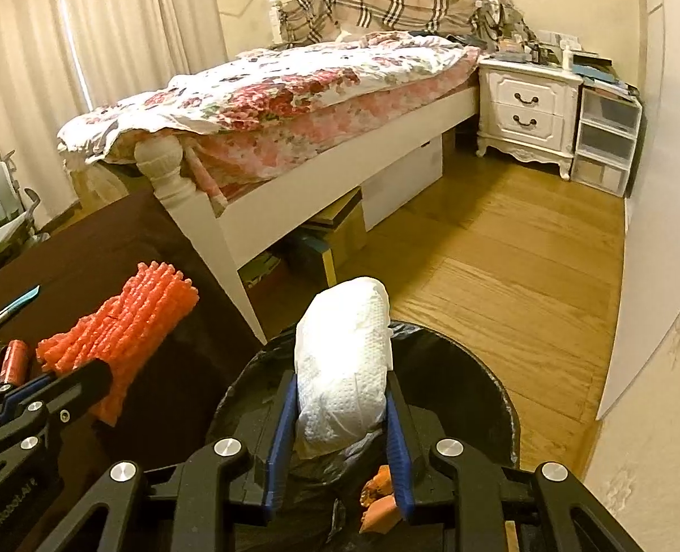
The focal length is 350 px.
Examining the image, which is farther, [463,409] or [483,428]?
[463,409]

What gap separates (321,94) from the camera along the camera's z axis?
795 mm

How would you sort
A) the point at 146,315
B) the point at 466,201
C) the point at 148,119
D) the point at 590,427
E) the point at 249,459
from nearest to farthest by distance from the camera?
the point at 249,459, the point at 146,315, the point at 148,119, the point at 590,427, the point at 466,201

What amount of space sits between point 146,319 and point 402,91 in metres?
1.17

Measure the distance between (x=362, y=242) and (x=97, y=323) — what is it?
3.610 feet

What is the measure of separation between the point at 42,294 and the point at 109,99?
277.7cm

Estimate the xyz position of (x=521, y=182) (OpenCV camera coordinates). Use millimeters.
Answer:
(869, -463, 1482)

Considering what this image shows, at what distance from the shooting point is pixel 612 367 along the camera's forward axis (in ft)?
2.13

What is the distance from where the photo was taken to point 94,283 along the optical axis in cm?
26.6

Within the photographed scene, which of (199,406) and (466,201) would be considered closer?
(199,406)

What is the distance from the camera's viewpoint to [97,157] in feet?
2.52

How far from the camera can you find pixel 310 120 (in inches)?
32.31

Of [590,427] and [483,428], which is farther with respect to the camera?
[590,427]

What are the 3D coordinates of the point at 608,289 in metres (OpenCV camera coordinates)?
(0.890, 0.029, 0.908)

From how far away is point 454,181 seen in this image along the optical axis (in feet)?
5.08

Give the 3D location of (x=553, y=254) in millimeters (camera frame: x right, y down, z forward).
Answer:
(759, -88, 1078)

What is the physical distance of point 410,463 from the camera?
0.07 metres

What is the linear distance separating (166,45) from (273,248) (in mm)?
2544

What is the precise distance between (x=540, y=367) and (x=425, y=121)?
99.9cm

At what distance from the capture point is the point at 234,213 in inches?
29.88

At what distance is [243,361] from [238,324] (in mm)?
68

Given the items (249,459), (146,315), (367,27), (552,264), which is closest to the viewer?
(249,459)

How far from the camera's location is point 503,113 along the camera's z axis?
1493mm
